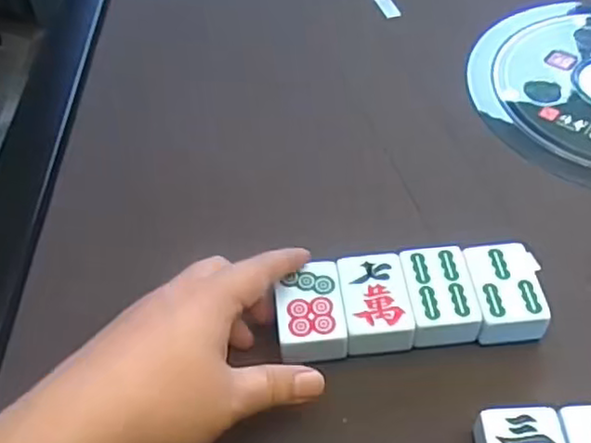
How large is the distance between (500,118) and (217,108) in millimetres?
219

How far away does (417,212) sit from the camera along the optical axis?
446mm

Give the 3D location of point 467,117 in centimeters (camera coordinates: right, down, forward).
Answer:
(13.2, -8.0, 50.2)

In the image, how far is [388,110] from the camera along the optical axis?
1.670 feet

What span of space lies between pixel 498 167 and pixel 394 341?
0.170 meters

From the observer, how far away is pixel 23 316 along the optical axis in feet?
1.305

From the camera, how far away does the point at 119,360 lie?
27.7 centimetres

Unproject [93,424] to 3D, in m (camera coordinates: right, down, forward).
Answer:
(-0.079, 0.079, 0.256)

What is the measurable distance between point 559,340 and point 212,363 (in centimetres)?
20.5

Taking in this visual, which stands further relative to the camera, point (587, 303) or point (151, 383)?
point (587, 303)

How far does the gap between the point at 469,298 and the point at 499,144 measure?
0.162 metres

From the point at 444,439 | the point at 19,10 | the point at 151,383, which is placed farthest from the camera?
the point at 19,10

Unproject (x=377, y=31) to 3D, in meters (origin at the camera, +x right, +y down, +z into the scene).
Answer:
(0.073, -0.170, 0.581)

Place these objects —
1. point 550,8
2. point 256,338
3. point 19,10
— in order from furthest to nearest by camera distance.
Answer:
point 19,10 > point 550,8 > point 256,338

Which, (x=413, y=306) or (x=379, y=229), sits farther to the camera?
(x=379, y=229)

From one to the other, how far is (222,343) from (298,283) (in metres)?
0.080

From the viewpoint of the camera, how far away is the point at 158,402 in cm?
27.4

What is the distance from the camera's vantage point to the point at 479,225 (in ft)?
1.425

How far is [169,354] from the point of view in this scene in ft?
0.936

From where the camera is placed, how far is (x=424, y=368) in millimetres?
369

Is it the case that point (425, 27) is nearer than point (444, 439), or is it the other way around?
point (444, 439)

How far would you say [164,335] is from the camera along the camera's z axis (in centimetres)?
29.0

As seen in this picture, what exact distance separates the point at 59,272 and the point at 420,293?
22.9 cm
